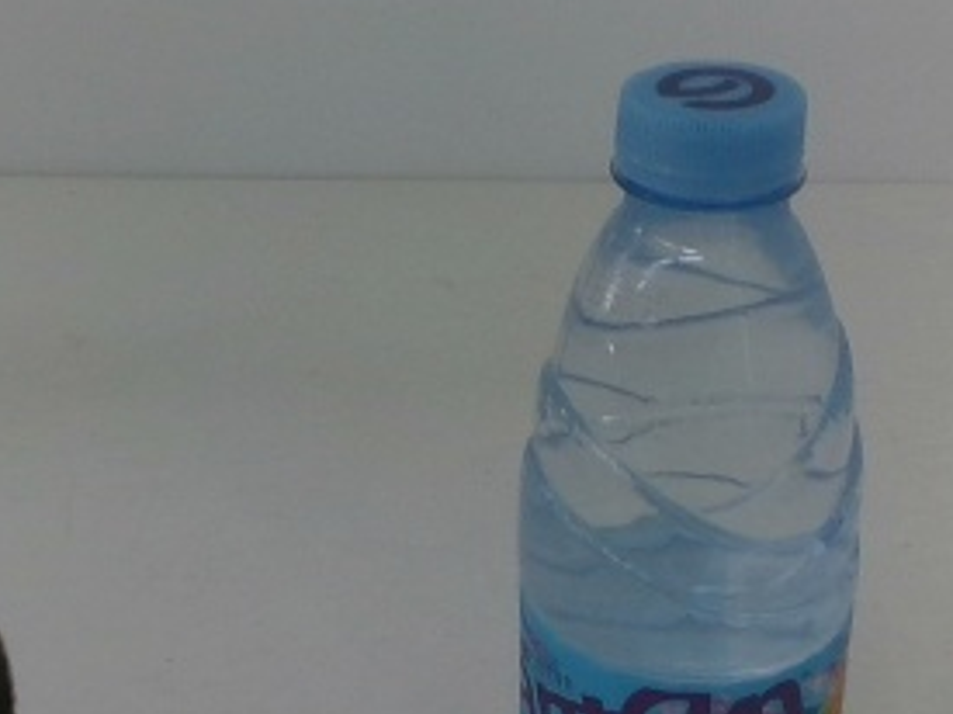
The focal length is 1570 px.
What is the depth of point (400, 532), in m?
0.425
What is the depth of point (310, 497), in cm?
44.1
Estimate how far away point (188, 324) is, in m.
0.536
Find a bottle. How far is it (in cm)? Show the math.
Position in the image: (698, 448)
Edge pixels: (525, 480), (857, 480)
Span in pixels = 857 - 525 = 332 px
True span ≈ 5.8 cm
Depth = focal length * true span / span in pixels = 1570 * 5.8 / 332 = 27.4 cm
